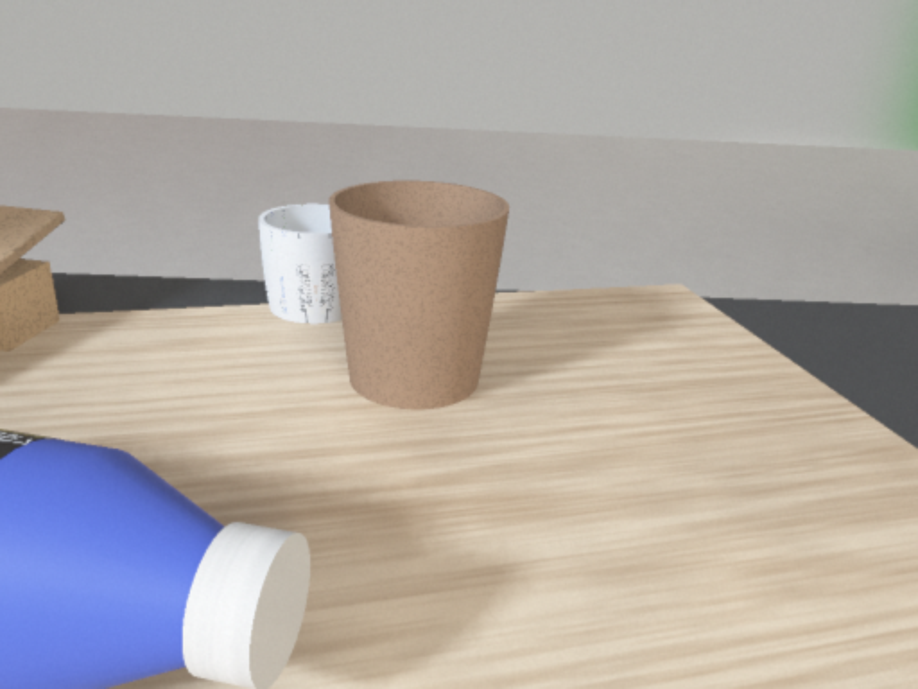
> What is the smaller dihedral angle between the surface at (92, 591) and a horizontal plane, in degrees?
57°
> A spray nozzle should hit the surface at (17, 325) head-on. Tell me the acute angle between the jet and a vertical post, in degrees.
90°
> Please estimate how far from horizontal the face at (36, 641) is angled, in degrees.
80°
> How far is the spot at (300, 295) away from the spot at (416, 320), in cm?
9 cm
